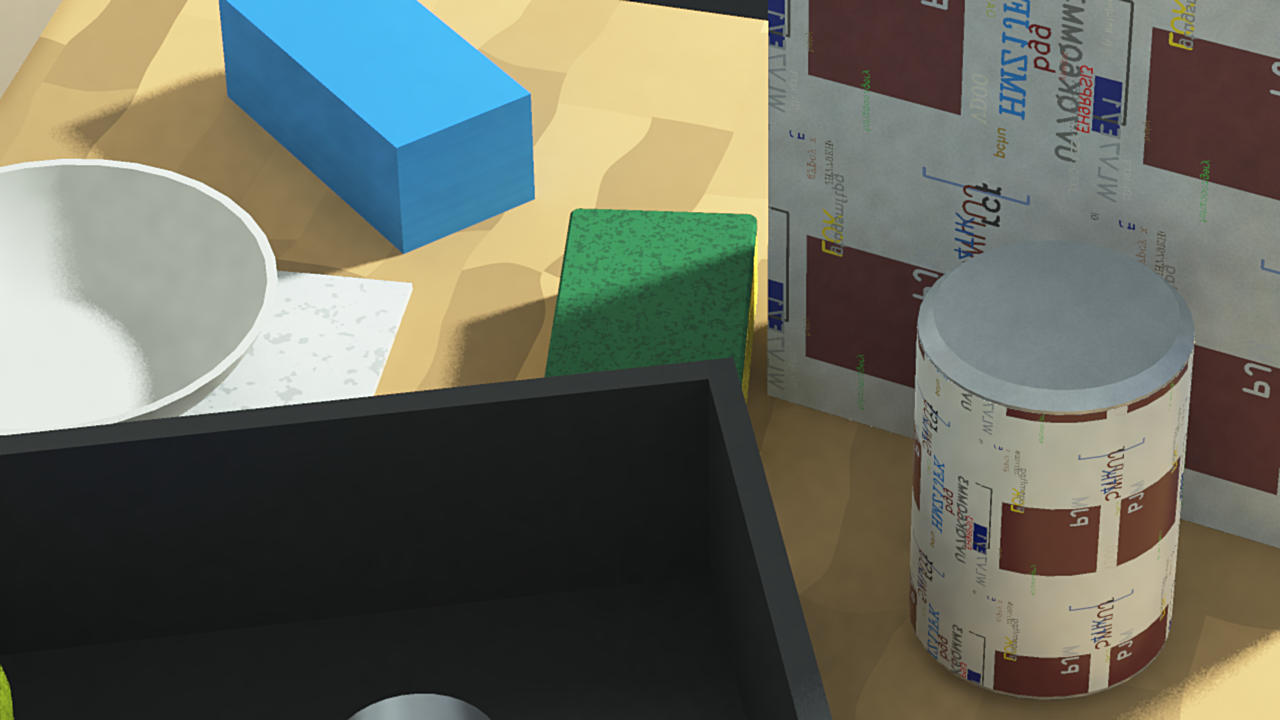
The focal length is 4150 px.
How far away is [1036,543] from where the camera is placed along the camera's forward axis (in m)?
1.111

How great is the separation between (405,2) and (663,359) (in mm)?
198

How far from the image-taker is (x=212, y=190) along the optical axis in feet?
4.217

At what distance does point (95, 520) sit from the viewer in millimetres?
1144

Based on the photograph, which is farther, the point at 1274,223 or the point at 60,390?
the point at 60,390

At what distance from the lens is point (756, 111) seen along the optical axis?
4.524 ft

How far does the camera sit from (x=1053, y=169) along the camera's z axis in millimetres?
1158

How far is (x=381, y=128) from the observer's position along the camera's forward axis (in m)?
1.302

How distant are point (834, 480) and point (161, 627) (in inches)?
8.06

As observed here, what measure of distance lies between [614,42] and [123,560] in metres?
0.335

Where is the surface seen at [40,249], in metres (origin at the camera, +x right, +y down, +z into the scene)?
(-0.188, -0.035, 1.298)

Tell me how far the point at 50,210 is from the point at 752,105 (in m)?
0.240

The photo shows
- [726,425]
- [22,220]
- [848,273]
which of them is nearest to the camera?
[726,425]

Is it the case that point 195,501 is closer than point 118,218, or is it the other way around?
point 195,501

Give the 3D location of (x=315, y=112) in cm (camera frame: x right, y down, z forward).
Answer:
(-10.5, -8.0, 133.6)

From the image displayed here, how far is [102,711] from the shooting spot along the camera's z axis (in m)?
1.149

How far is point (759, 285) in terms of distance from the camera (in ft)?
4.276
